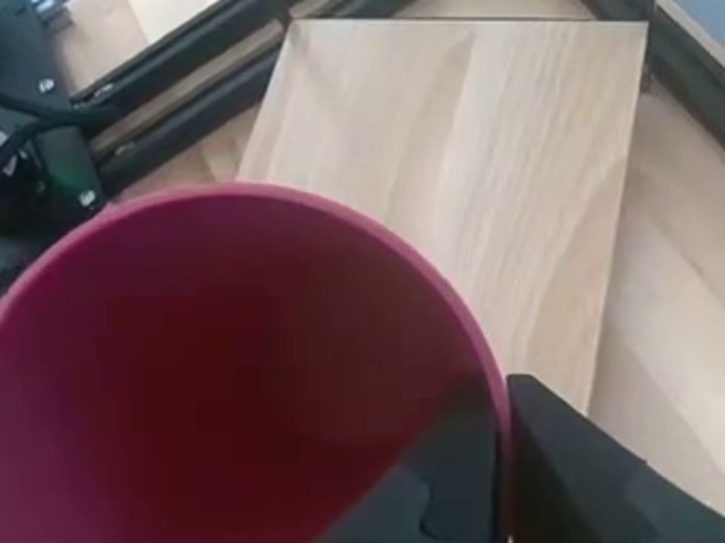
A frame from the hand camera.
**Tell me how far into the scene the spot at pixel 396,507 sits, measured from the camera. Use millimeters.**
Around 65 mm.

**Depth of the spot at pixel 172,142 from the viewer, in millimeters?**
460 mm.

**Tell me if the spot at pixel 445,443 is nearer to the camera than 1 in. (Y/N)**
N

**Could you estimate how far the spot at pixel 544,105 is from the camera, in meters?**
The spot at pixel 544,105 sits about 0.333 m away.

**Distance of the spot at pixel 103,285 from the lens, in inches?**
Its depth is about 4.4 in.

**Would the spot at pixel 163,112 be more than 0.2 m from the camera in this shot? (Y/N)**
Y

